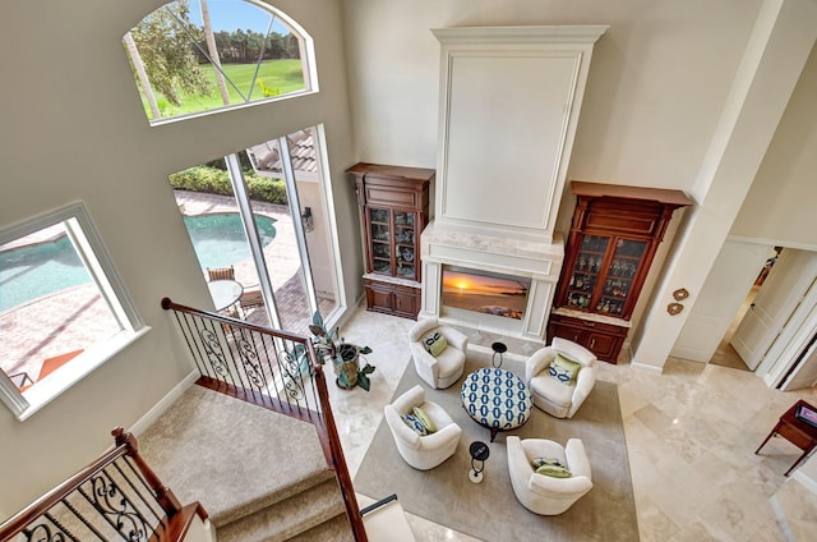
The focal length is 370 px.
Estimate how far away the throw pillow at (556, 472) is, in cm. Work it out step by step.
Endpoints: (535, 470), (572, 474)
Physical size ≈ 34.9 cm
Size in pixels = √((572 − 535)² + (474 − 470)²) = 37 px
Distance = focal length × physical size ÷ size in pixels = 370 × 34.9 ÷ 37 = 349.0 cm
